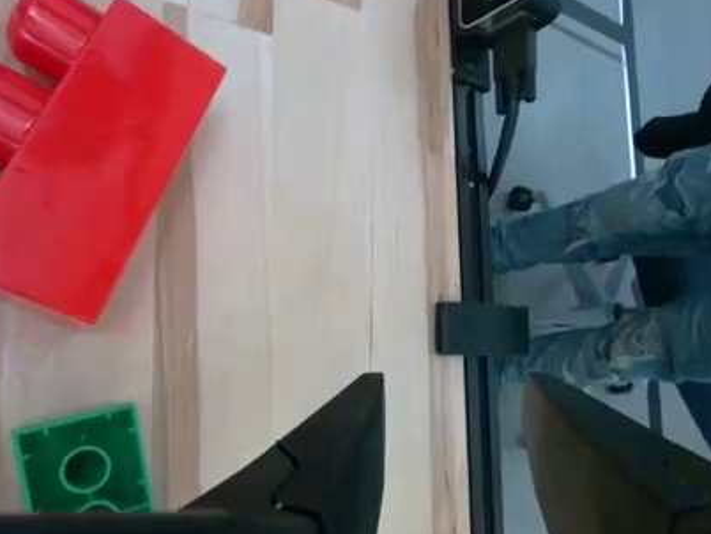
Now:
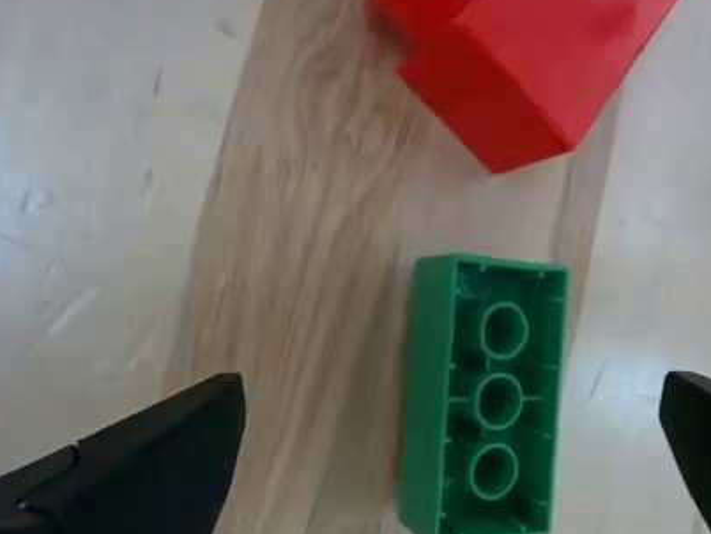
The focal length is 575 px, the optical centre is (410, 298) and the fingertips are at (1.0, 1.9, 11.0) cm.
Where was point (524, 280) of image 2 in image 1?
[96, 423]
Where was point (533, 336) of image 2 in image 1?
[117, 463]
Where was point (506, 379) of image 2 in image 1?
[99, 504]
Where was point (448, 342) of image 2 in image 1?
[27, 497]
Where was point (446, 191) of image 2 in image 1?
[38, 358]
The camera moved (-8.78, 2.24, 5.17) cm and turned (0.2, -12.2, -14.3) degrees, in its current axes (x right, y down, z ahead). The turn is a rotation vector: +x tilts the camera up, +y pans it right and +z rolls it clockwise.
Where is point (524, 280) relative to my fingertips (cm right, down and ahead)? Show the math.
Same point in image 1: (96, 423)
Lens distortion: small
Corrected for the turn = (96, 423) rotated by (-0.2, 12.2, 14.3) degrees = (220, 354)
Shift in x = 220 - 524 = -304 px
Pixels from centre = 220 - 410 = -190 px
Depth = (focal length · move right - pixels from centre · move ahead) / shift = (575 · (-8.78) - (-190) · 5.17) / (-304) = (-5048.5 - (-982.3)) / (-304) = -4066.2 / (-304) = 13.4 cm
Right of the camera = (x - centre x) · depth / focal length = (524 - 410) · 13.4 / 575 = 2.7 cm
Down from the camera = (y - centre y) · depth / focal length = (280 - 298) · 13.4 / 575 = -0.4 cm
From the fingertips = (right, down, depth) - fingertips = (2.7, -0.4, 13.4) - (1.0, 1.9, 11.0) = (1.7, -2.3, 2.4) cm
Between the fingers? no
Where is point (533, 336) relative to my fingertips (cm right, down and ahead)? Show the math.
Same point in image 1: (117, 463)
Lens distortion: small
Corrected for the turn = (117, 463) rotated by (-0.2, 12.2, 14.3) degrees = (229, 395)
Shift in x = 229 - 533 = -304 px
Pixels from centre = 229 - 410 = -181 px
Depth = (focal length · move right - pixels from centre · move ahead) / shift = (575 · (-8.78) - (-181) · 5.17) / (-304) = (-5048.5 - (-935.77)) / (-304) = -4112.73 / (-304) = 13.5 cm
Right of the camera = (x - centre x) · depth / focal length = (533 - 410) · 13.5 / 575 = 2.9 cm
Down from the camera = (y - centre y) · depth / focal length = (336 - 298) · 13.5 / 575 = 0.9 cm
From the fingertips = (right, down, depth) - fingertips = (2.9, 0.9, 13.5) - (1.0, 1.9, 11.0) = (1.9, -1.0, 2.5) cm
Between the fingers? no
